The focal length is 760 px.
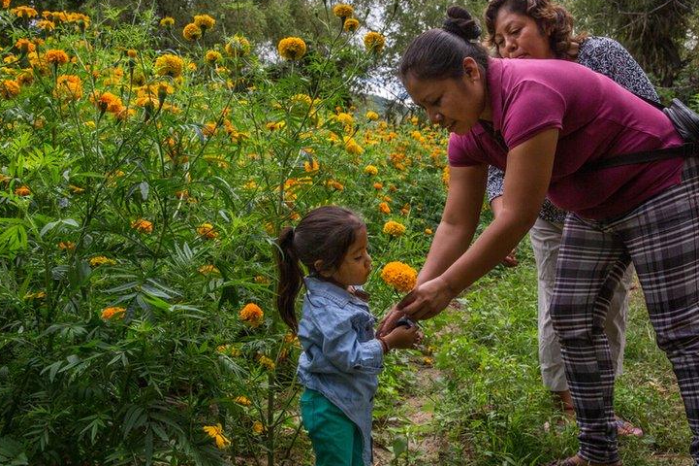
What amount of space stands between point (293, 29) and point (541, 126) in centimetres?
1656

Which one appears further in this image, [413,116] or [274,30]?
[274,30]

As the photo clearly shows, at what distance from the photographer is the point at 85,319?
183cm

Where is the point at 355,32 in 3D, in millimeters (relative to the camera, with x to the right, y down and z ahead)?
(19, -658, 2521)

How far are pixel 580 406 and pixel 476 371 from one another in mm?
1105

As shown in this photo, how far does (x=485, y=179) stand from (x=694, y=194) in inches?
27.1

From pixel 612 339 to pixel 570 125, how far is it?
53.7 inches

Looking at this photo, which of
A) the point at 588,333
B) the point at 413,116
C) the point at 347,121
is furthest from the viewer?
the point at 413,116

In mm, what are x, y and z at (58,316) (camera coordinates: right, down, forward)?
(-725, 207, 1891)

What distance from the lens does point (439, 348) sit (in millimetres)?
4178

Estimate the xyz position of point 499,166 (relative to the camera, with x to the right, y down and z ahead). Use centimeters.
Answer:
(51, -23, 259)

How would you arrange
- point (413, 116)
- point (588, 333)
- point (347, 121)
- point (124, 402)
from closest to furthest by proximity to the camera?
1. point (124, 402)
2. point (588, 333)
3. point (347, 121)
4. point (413, 116)

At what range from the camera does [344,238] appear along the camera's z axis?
220 centimetres

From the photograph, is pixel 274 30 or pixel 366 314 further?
pixel 274 30

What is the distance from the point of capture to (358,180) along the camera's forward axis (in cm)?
447

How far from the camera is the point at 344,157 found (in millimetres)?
3860

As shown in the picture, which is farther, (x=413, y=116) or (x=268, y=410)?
(x=413, y=116)

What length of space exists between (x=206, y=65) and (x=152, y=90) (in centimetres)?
36

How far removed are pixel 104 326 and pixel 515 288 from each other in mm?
4146

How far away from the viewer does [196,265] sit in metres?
1.92

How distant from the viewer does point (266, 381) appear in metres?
2.48

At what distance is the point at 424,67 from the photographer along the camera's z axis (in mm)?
2184

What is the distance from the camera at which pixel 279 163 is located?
8.28 feet
